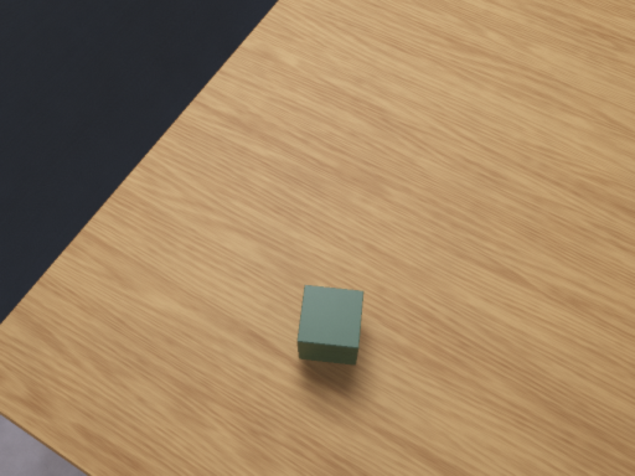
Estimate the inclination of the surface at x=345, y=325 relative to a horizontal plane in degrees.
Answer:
~0 degrees
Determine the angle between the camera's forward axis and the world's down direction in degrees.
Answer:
~27 degrees
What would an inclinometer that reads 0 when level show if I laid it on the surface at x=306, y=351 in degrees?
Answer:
~90 degrees
